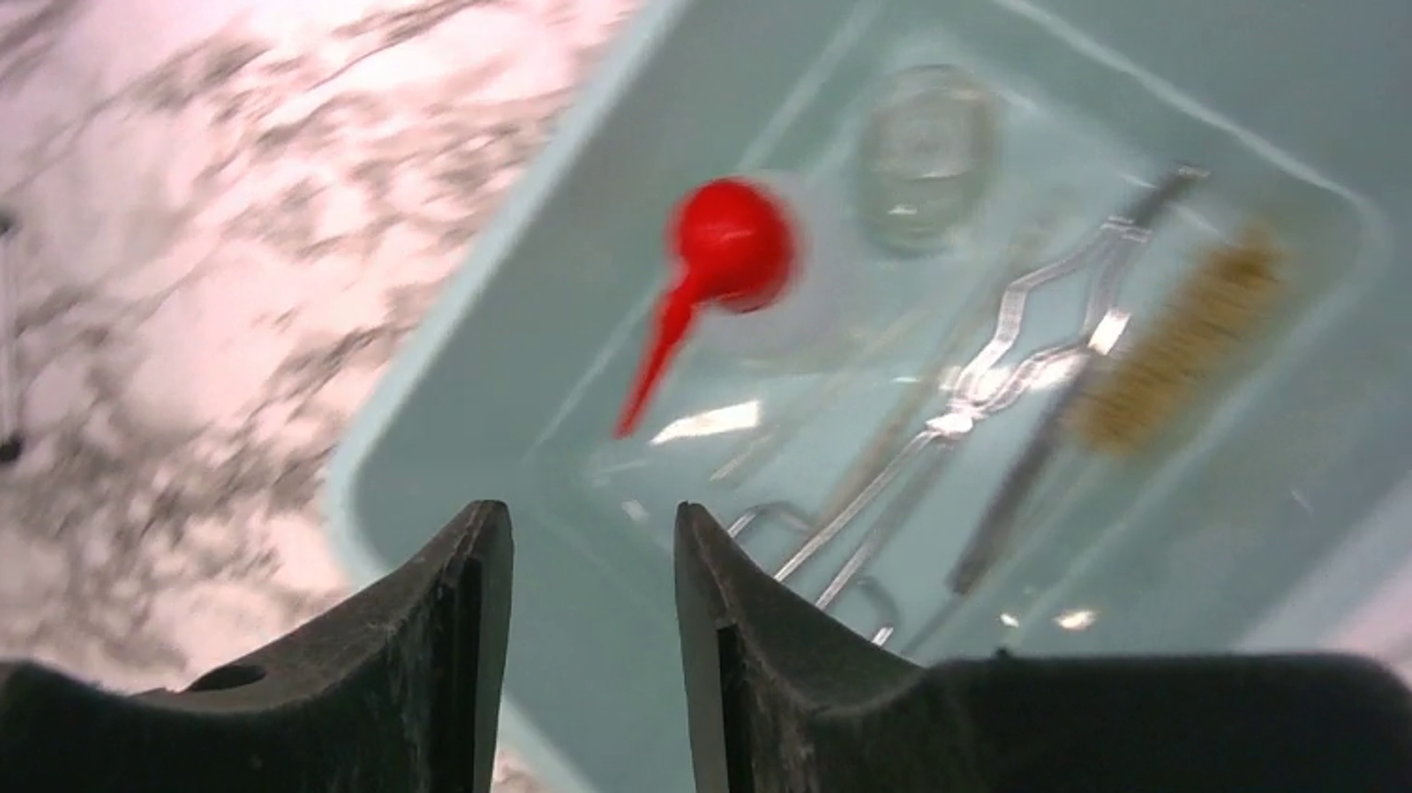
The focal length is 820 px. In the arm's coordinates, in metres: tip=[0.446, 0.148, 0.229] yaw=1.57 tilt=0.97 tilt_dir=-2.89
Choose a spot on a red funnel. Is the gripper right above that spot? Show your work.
Red funnel: pixel (728, 222)
Where the gripper would land: (779, 482)
Gap right in the picture: about 0.014 m, ignoring height (the point only appears left of the landing spot because of the viewpoint)
Gap up in the picture: about 0.069 m
Picture right, in the arm's axes = (cos(yaw), sin(yaw)) = (cos(1.57), sin(1.57)) = (0.001, 1.000)
Picture up, in the arm's axes = (-sin(yaw), cos(yaw)) = (-1.000, 0.001)
Move = gap right * picture right + gap up * picture up = 0.014 * (0.001, 1.000) + 0.069 * (-1.000, 0.001) = (-0.069, 0.014) m
Goal = tip + move = (0.446, 0.148) + (-0.069, 0.014) = (0.377, 0.162) m
Distance to move = sqrt((-0.069)^2 + 0.014^2) = 0.070 m
Lined up (within 0.02 m)? 0.070 >= 0.02, so no
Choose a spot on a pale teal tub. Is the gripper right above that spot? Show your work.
Pale teal tub: pixel (1221, 62)
Where the gripper would land: (779, 482)
Gap right in the picture: about 0.143 m
Gap up in the picture: about 0.125 m
Picture right, in the arm's axes = (cos(yaw), sin(yaw)) = (cos(1.57), sin(1.57)) = (0.001, 1.000)
Picture up, in the arm's axes = (-sin(yaw), cos(yaw)) = (-1.000, 0.001)
Move = gap right * picture right + gap up * picture up = 0.143 * (0.001, 1.000) + 0.125 * (-1.000, 0.001) = (-0.125, 0.143) m
Goal = tip + move = (0.446, 0.148) + (-0.125, 0.143) = (0.321, 0.291) m
Distance to move = sqrt((-0.125)^2 + 0.143^2) = 0.190 m
Lined up (within 0.02 m)? 0.190 >= 0.02, so no
